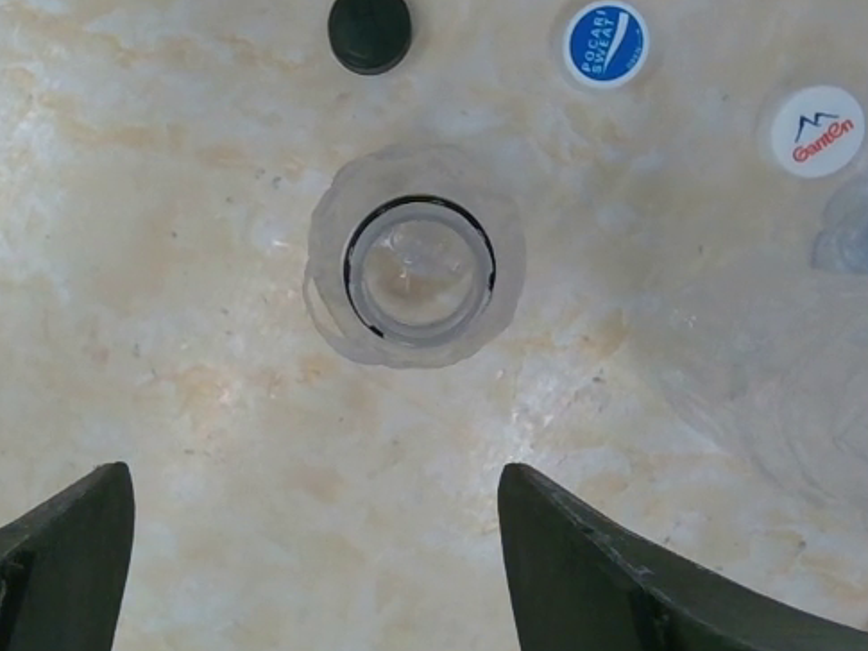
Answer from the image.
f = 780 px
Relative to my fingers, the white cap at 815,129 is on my right.
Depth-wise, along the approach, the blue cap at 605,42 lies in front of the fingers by 17.3 centimetres.
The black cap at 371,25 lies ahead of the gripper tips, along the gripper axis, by 18.5 centimetres.
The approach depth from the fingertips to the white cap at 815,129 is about 15.2 centimetres.
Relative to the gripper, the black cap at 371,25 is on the right.
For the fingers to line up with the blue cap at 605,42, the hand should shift 9.6 centimetres to the right.
